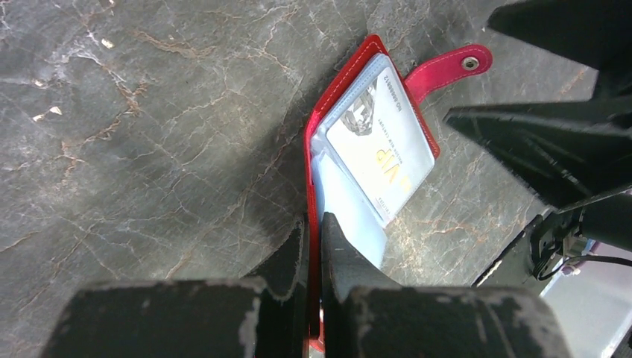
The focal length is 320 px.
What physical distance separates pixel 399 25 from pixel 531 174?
0.115m

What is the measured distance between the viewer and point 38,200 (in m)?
0.123

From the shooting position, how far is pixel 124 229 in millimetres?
141

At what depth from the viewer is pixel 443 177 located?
0.249 meters

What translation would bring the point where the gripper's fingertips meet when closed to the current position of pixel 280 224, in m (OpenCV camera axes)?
(-0.021, 0.007, 0.033)

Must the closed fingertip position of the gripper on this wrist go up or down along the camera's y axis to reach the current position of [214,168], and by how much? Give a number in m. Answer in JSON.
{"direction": "up", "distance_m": 0.024}

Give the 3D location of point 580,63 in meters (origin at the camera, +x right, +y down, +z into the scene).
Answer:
(0.172, -0.077, 0.211)

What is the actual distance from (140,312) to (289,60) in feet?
0.489

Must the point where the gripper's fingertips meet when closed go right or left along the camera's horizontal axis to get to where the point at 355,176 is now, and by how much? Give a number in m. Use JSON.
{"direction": "right", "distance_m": 0.021}

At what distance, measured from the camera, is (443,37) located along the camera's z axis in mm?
213

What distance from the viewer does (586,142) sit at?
0.484 ft

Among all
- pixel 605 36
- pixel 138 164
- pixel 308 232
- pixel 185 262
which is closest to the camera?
pixel 308 232

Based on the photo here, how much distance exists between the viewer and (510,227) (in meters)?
0.325

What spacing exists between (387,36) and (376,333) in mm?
190

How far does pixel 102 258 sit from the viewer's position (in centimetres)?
13.9

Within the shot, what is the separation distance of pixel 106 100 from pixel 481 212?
288 mm

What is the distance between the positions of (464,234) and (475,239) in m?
0.019

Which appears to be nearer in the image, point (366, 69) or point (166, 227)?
point (166, 227)

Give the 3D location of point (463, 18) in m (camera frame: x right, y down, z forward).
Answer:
(0.097, -0.110, 0.218)

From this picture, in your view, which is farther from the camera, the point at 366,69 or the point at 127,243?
the point at 366,69

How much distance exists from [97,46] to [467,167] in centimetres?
25.2

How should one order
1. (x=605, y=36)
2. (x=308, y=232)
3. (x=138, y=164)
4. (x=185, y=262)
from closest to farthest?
(x=308, y=232)
(x=138, y=164)
(x=185, y=262)
(x=605, y=36)

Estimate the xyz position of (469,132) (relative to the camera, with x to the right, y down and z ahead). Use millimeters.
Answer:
(84, -27, 182)

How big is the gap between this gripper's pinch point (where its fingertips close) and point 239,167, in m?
0.048

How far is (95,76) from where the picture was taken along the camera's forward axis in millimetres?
123

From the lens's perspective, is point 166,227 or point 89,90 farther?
point 166,227

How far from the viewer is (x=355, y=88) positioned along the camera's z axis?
0.168 metres
